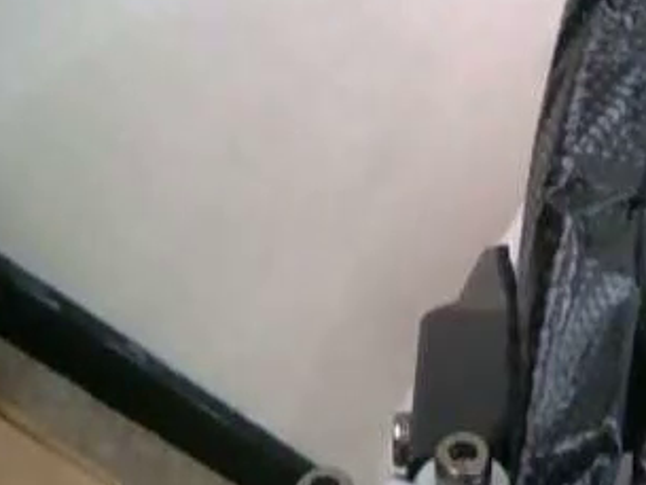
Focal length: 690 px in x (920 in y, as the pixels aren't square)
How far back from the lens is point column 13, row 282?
497 mm

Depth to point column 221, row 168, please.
419 mm

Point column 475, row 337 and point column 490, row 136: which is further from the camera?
point column 490, row 136

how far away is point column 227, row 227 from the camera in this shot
434 mm

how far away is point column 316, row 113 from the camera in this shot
386 mm

